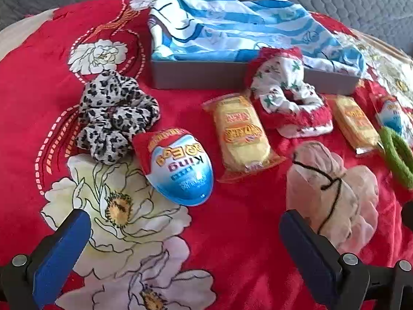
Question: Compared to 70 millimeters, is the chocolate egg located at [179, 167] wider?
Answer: No.

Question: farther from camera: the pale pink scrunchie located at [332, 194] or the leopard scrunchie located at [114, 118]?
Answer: leopard scrunchie

